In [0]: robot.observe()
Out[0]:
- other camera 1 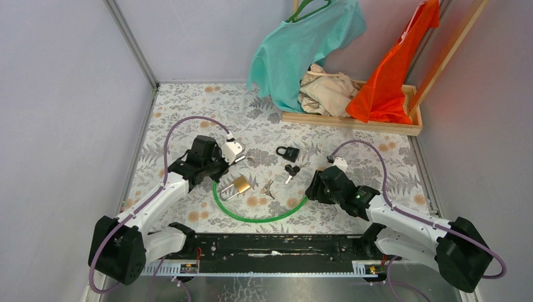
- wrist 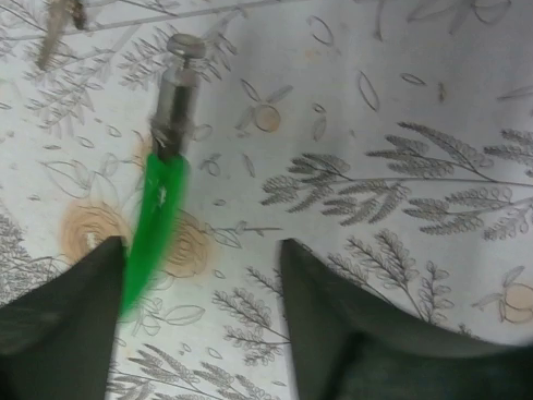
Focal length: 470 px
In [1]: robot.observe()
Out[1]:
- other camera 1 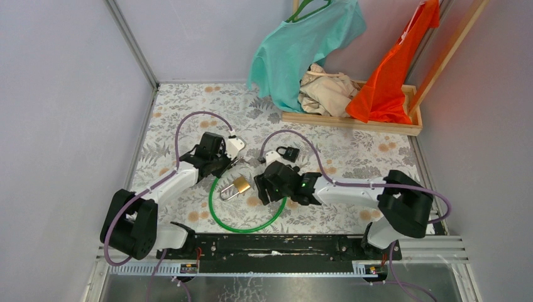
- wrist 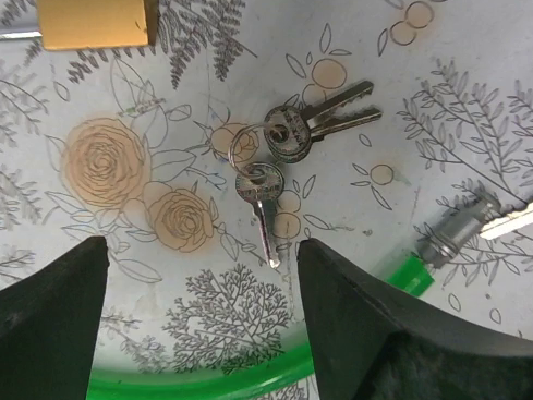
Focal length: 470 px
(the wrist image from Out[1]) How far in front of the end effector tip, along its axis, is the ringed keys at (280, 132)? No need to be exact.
52 mm

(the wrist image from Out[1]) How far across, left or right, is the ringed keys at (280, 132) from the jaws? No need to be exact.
Right by 30 mm

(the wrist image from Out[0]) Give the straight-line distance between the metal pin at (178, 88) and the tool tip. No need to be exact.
59 mm

